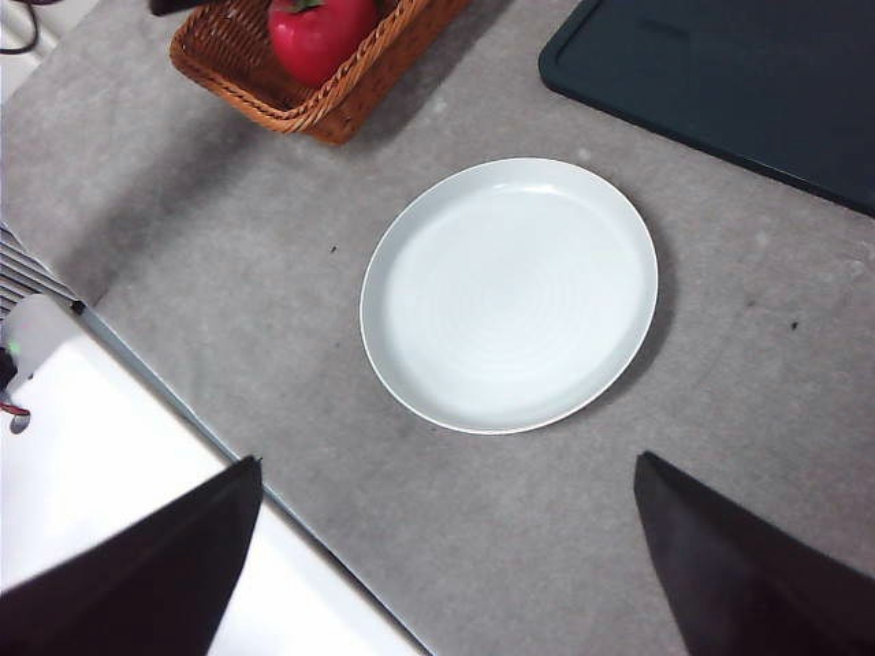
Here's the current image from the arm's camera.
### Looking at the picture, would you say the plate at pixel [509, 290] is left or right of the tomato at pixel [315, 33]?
Right

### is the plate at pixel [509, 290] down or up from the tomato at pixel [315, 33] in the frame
Down

